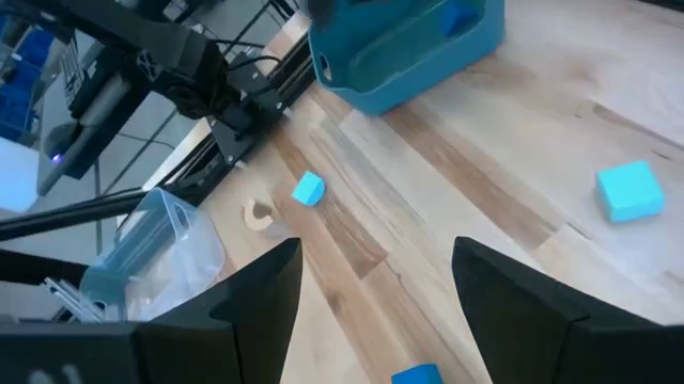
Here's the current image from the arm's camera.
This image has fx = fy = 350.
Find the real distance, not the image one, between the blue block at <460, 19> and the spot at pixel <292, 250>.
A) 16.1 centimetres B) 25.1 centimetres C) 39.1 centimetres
C

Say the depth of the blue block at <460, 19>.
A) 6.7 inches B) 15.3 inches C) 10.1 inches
B

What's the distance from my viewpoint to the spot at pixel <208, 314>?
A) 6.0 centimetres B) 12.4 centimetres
A

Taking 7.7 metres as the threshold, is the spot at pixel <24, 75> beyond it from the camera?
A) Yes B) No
B

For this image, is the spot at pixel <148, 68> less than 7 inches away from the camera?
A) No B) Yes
A

